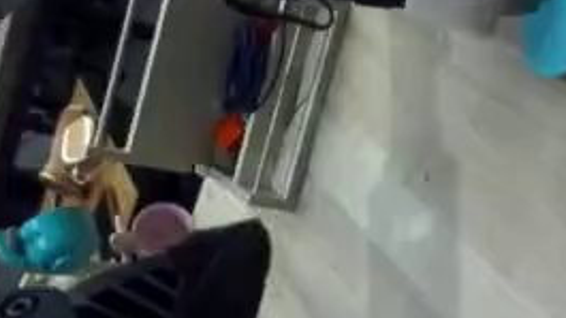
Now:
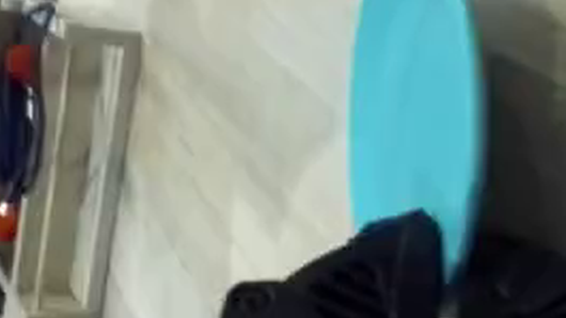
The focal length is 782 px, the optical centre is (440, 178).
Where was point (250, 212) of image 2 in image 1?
[443, 94]
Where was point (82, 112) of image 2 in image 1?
[299, 58]
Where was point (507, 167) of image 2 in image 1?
out of view
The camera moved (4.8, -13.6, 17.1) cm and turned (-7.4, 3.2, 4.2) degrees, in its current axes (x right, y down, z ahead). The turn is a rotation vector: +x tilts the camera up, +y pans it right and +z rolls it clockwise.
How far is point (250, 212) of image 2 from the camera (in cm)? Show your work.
In image 1: (443, 94)
Lens distortion: small
Corrected for the turn = (443, 94) rotated by (7.4, -3.2, -4.2) degrees = (389, -9)
Parallax in y = -9 - 212 = -221 px
Pixels from centre = -9 - 178 = -187 px
Depth = (focal length × move down - pixels from centre × move ahead) / parallax = (782 × (-13.6) - (-187) × 17.1) / (-221) = (-10635.2 - (-3197.7)) / (-221) = -7437.5 / (-221) = 33.7 cm
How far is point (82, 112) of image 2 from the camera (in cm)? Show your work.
In image 1: (299, 58)
Lens distortion: small
Corrected for the turn = (299, 58) rotated by (7.4, -3.2, -4.2) degrees = (236, -37)
Parallax in x = 236 - 82 = 154 px
Pixels from centre = 236 - 440 = -204 px
Depth = (focal length × move right - pixels from centre × move ahead) / parallax = (782 × 4.8 - (-204) × 17.1) / 154 = (3753.6 - (-3488.4)) / 154 = 7242 / 154 = 47.0 cm
